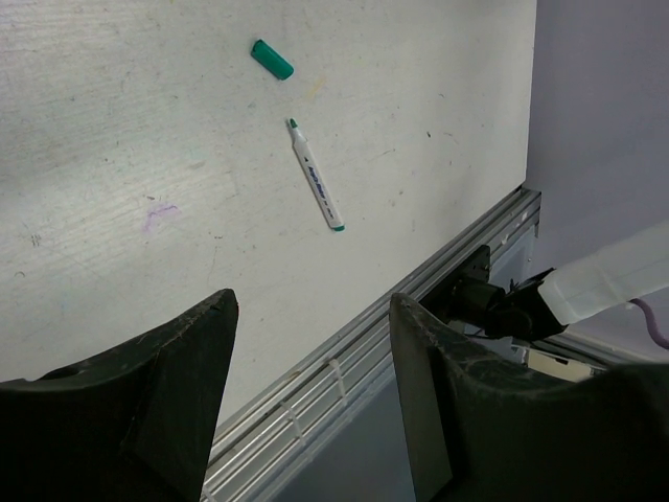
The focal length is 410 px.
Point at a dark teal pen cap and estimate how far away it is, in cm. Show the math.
Position in the image: (263, 52)
Edge pixels: (253, 45), (289, 76)
Apparent size = sqrt((289 - 253)^2 + (76 - 45)^2) = 48 px
Physical size ≈ 3.1 cm
Depth = focal length * physical size / apparent size = 410 * 3.1 / 48 = 26.5 cm
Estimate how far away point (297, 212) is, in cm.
34.6
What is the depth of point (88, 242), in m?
0.24
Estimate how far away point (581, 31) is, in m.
0.56
